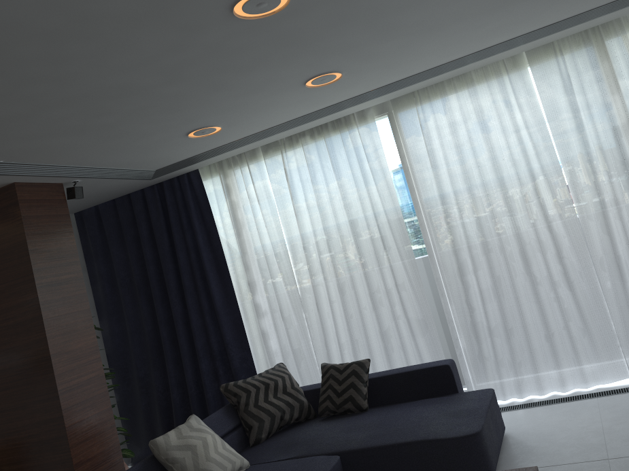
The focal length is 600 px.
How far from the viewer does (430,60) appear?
402cm

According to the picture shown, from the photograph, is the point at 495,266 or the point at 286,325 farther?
the point at 286,325

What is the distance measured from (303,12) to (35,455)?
3.63 meters

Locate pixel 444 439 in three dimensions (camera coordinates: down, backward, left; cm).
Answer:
(115, -350, -73)

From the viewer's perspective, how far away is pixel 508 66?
15.0ft

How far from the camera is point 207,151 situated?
196 inches

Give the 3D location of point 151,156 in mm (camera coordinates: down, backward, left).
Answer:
(-617, -4669, 1273)

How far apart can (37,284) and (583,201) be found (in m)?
4.02

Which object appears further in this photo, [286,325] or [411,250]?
[286,325]

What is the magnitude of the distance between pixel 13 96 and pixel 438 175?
10.3 feet

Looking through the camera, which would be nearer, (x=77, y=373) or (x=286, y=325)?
(x=77, y=373)

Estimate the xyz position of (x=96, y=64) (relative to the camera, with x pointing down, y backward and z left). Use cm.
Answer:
(-77, -268, 99)

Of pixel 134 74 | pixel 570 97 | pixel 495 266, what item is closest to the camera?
pixel 134 74

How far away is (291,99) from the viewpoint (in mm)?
4089

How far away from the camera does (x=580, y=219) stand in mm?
4453

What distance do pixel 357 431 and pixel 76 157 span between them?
2.62 m

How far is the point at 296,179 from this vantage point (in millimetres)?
5396

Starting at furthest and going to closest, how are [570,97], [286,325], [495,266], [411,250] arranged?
1. [286,325]
2. [411,250]
3. [495,266]
4. [570,97]

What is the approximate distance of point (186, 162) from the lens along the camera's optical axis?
522 centimetres

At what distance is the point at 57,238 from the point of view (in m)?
4.60

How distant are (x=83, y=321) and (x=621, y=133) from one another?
13.9ft

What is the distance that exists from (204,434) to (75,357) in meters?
1.34

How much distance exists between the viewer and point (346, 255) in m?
5.22
